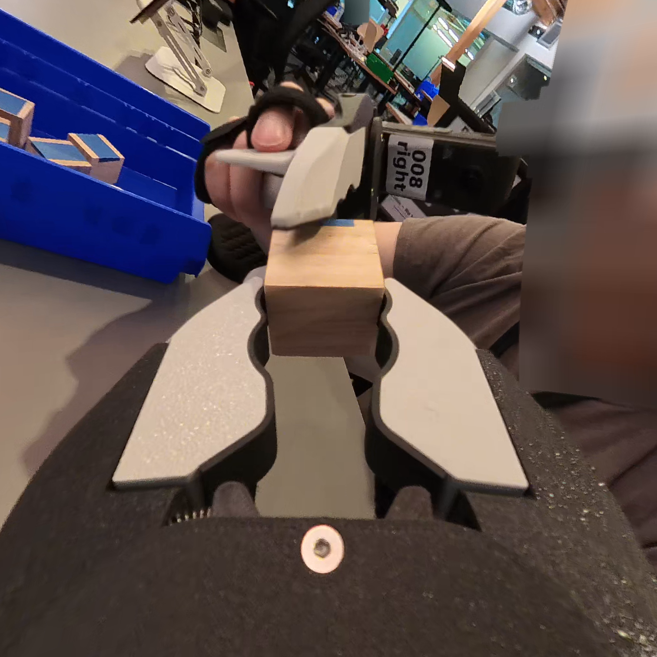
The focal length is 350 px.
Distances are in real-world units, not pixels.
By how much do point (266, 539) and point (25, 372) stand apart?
29.2 centimetres

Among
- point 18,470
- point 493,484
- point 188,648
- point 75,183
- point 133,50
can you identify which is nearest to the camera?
point 188,648

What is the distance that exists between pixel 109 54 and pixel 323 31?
15.470 feet

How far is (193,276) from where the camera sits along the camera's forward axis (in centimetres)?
40.8

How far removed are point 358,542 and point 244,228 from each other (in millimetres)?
492

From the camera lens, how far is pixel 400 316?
0.346ft

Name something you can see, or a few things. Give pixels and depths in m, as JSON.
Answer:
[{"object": "wooden cube", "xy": [323, 293], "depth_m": 0.111}, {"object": "blue bin", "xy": [58, 202], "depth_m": 0.273}]

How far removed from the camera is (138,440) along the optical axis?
2.73 inches

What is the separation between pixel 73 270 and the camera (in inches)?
12.66

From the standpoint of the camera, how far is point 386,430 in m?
0.073

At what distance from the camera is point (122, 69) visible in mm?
648

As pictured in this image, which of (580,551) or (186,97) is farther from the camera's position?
(186,97)

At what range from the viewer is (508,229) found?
0.405m

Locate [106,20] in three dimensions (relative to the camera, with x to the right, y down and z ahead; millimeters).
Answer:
(-494, -691, 729)

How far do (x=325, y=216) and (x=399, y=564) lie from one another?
10.4 cm

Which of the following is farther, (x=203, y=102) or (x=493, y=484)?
(x=203, y=102)

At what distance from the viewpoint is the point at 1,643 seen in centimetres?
4.6

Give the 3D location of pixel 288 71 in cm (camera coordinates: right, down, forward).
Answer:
(-50.1, -329.4, 422.3)
